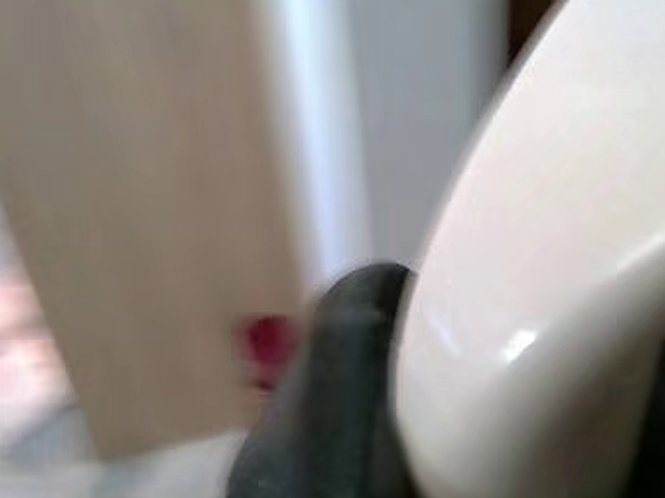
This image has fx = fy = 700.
Operator: Is it the case that the point at (50, 74) is closer to the camera than the point at (352, 168)? Return JSON.
Robot: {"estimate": false}
Operator: How far is the point at (314, 195) located from the point at (552, 352)? In cm, please. Return JSON.
Robot: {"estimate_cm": 87.2}
Operator: Compute the norm of the vector from the point at (660, 278) to the point at (216, 52). In cm, please. Return JSON.
Robot: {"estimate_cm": 99.0}
Operator: The point at (314, 195) or the point at (552, 352): which one is nearer the camera? Return JSON.
Robot: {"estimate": "point at (552, 352)"}
Operator: Quick one: depth of the point at (216, 52)? In cm, please. Return JSON.
Robot: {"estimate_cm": 99.6}
Operator: Along the viewing direction, how far away is the point at (629, 490)? In cm, please. Return JSON.
Robot: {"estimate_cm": 6.3}
Operator: How far is the point at (660, 278) from where the picture was taken? In cm, please. Return JSON.
Robot: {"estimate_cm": 6.1}
